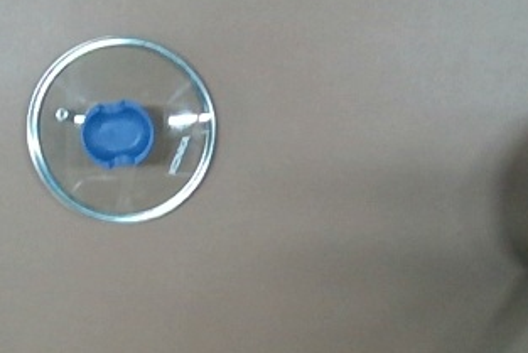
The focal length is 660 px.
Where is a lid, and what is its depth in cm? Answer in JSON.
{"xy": [122, 124], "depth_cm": 55.8}
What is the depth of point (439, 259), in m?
0.636
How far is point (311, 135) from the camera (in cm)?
61.8
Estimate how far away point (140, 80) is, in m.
0.608
